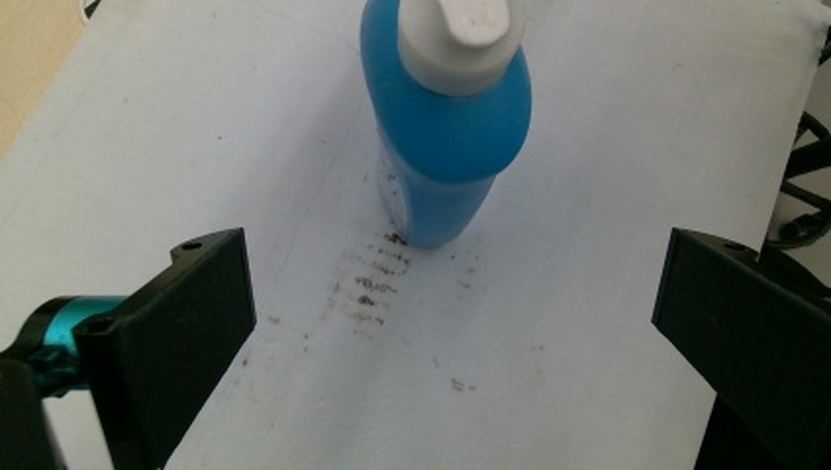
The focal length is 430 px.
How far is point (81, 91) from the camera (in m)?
0.291
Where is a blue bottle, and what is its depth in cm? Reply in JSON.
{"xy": [445, 71], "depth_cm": 10.6}
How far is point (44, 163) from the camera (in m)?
0.283
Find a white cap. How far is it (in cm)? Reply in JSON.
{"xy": [459, 34], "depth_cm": 9.5}
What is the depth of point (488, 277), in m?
0.286
